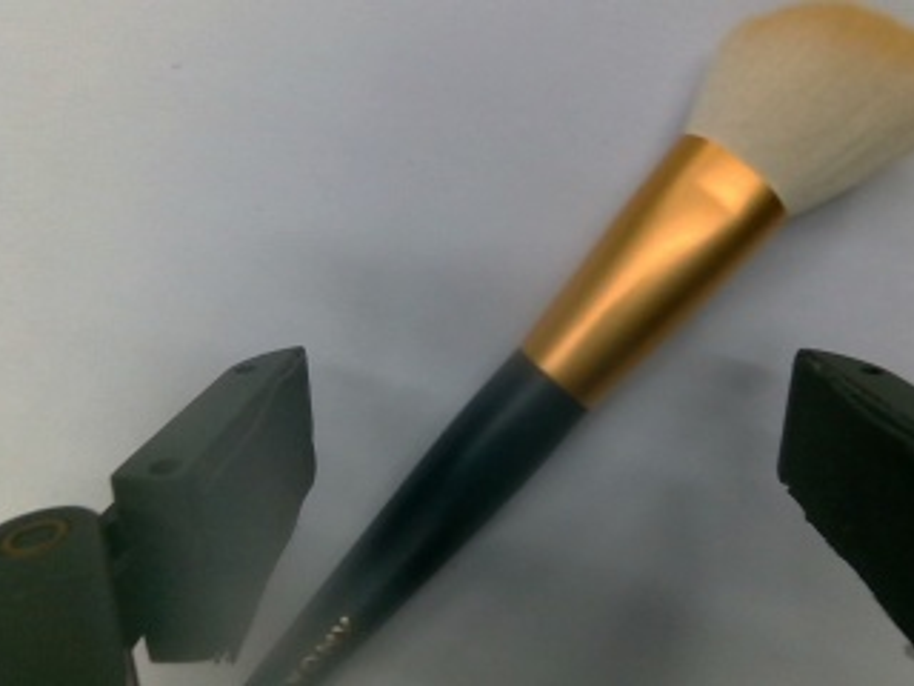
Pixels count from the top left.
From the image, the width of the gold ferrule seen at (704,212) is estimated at 1.9 cm.
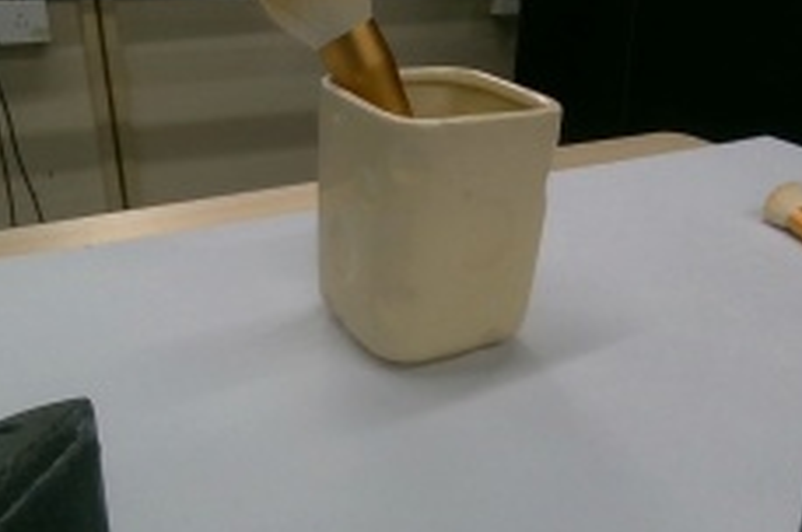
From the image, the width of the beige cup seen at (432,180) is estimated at 9.4 cm.
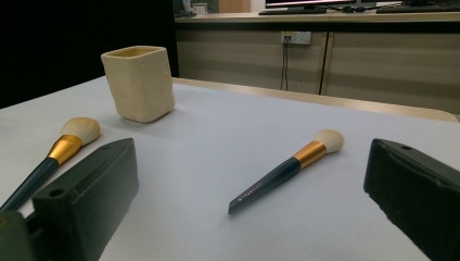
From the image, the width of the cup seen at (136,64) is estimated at 9.5 cm.
